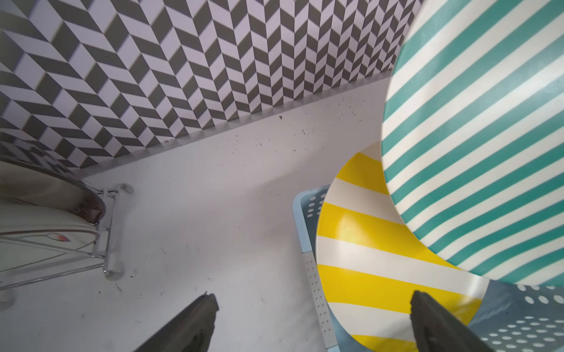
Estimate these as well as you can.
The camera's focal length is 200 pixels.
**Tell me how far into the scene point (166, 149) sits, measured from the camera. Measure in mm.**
374 millimetres

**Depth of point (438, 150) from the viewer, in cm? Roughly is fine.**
13 centimetres

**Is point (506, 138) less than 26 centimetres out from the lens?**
yes

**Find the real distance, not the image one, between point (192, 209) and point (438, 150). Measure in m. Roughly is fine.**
0.32 metres

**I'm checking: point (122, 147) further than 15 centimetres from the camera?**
yes

